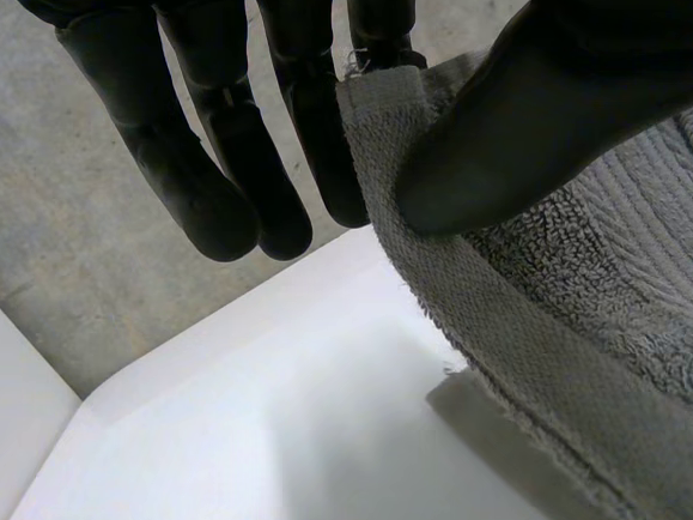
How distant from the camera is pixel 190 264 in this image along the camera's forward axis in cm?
55.9

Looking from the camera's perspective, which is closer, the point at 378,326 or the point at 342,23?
the point at 378,326

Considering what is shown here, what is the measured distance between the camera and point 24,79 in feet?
1.584

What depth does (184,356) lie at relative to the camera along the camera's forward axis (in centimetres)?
48.6

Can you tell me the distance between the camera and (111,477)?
33.4 centimetres

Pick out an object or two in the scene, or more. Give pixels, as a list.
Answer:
- towel (599, 331)

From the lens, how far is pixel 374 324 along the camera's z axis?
33.0 cm

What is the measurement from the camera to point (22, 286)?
524 mm

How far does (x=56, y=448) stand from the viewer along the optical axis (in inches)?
17.55

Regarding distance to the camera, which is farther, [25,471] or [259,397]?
[25,471]

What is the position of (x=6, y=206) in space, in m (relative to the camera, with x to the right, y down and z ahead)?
(-0.360, -0.056, 0.504)

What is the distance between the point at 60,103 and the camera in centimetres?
49.5

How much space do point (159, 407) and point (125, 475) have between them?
7.5cm

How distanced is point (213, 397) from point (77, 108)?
34.9cm

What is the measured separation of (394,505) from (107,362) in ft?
1.594

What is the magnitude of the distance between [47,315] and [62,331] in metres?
0.024

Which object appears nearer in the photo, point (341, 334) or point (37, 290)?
point (341, 334)

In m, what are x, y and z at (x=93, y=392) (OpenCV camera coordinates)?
(-0.288, 0.151, 0.541)
